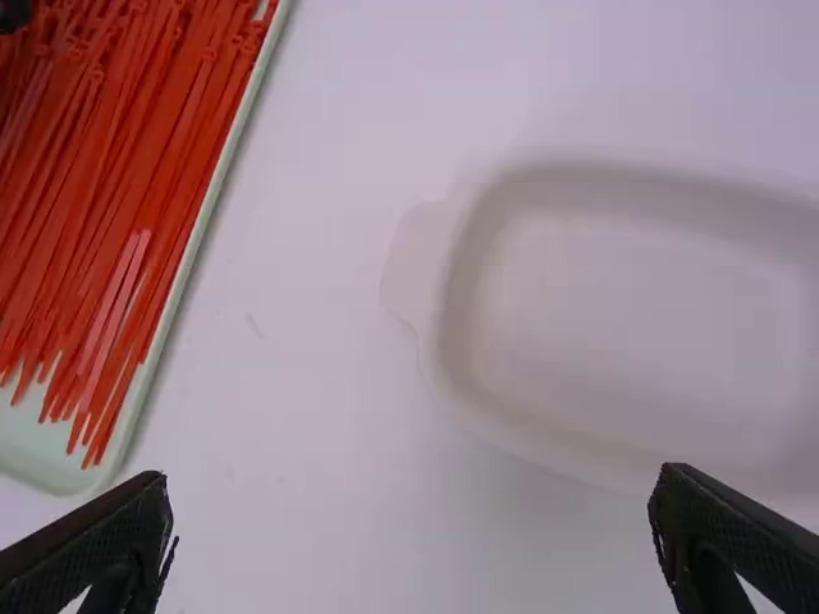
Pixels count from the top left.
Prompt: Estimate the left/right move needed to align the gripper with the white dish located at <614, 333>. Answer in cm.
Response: right by 9.9

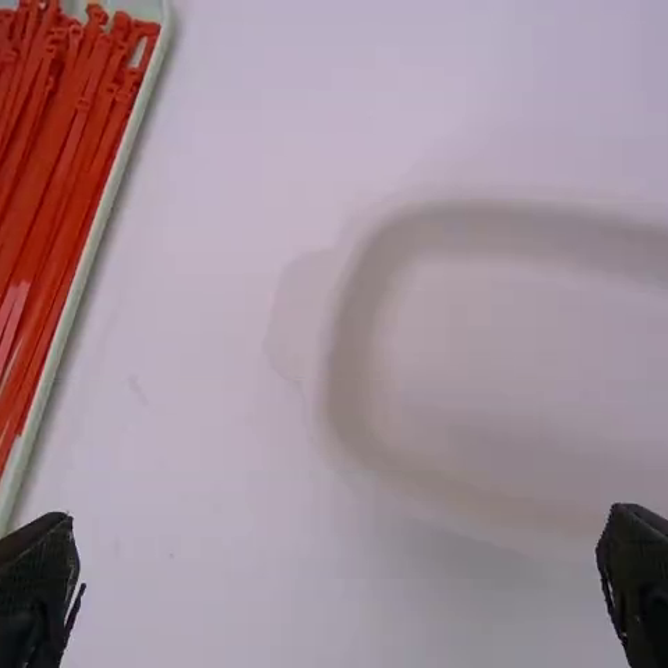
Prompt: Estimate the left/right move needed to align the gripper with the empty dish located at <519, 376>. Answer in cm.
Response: right by 8.4

